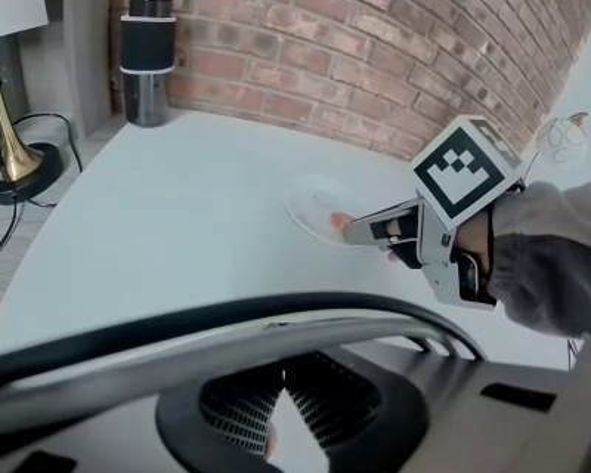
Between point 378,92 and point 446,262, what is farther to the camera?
point 378,92

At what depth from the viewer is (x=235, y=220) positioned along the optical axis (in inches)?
10.58

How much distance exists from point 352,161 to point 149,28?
0.466 meters

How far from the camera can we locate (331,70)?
40.7cm

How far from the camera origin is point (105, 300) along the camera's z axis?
16.0 centimetres

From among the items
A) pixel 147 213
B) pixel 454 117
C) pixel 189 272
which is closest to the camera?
pixel 189 272

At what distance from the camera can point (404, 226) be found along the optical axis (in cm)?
21.0

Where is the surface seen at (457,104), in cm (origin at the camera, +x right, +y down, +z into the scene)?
(46.5, -36.3, 49.6)

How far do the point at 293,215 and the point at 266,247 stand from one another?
65 mm

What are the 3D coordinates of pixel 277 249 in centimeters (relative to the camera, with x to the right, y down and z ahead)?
(-2.2, 1.5, 26.2)

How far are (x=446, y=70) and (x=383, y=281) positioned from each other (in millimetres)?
561

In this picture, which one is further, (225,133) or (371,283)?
(225,133)

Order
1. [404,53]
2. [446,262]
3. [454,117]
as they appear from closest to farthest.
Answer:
[446,262], [404,53], [454,117]

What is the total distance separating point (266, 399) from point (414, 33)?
25.40 inches

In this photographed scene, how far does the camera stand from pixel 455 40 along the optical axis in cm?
35.8

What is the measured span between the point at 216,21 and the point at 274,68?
0.150 m

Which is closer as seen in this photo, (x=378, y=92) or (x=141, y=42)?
(x=141, y=42)

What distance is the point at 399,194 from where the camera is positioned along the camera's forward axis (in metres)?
0.466

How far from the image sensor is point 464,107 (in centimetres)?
50.4

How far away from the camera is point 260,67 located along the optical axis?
38.3cm

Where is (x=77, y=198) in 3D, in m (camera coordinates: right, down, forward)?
(-0.268, -0.041, 0.202)

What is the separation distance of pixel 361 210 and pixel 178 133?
0.355 meters

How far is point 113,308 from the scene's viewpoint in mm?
159
